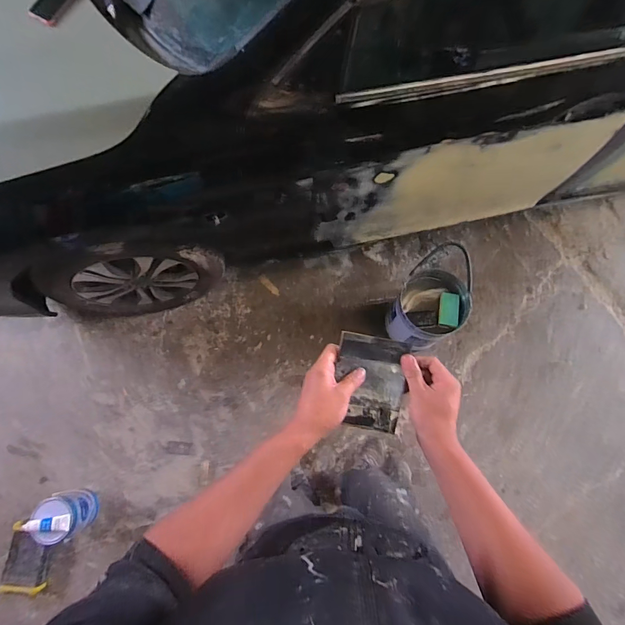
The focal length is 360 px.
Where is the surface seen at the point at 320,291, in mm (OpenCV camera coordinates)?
(37, -102, 1758)

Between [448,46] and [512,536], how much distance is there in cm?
112.9

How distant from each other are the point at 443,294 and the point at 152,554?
1317 millimetres

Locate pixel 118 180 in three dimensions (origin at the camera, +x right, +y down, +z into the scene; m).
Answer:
(-0.740, -0.502, 1.379)

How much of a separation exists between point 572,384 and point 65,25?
224.4 cm

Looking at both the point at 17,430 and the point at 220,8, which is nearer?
the point at 220,8

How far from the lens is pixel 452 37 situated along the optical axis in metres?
0.953

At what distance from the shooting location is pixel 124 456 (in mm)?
1549

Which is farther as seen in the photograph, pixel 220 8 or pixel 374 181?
pixel 374 181

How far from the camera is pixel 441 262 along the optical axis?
1.831 metres

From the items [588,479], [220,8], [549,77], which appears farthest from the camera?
[588,479]

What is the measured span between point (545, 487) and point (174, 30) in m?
2.078

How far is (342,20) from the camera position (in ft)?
2.588

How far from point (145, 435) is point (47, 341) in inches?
25.11

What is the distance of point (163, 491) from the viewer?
153.8cm

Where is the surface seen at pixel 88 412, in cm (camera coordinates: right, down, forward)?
(-98.5, 43.8, 158.8)

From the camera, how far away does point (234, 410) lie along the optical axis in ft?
5.216

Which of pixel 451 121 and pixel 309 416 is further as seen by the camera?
pixel 451 121

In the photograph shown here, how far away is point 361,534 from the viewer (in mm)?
455

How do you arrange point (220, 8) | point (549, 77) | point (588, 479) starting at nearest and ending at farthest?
1. point (220, 8)
2. point (549, 77)
3. point (588, 479)

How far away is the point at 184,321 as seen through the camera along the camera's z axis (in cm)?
171.2

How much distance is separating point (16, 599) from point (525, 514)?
2.076m

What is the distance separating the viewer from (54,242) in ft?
4.699
